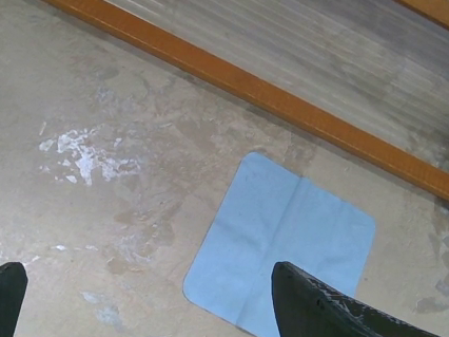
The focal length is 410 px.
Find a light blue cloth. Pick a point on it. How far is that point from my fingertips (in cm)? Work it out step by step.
Where the fingertips would meet: at (147, 271), depth ≈ 14.8 cm
Light blue cloth: at (275, 219), depth ≈ 33.9 cm
Forward = object depth − fingertip depth = 33.9 − 14.8 = 19.1 cm
Right of the fingertips ≈ 9.6 cm
Down from the fingertips ≈ -1.1 cm
Total distance = √(forward² + right² + down²) = √(19.1² + 9.6² + (-1.1)²) = 21.4 cm
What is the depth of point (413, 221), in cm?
36.4
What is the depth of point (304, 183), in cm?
35.0
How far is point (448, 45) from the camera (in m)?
0.407
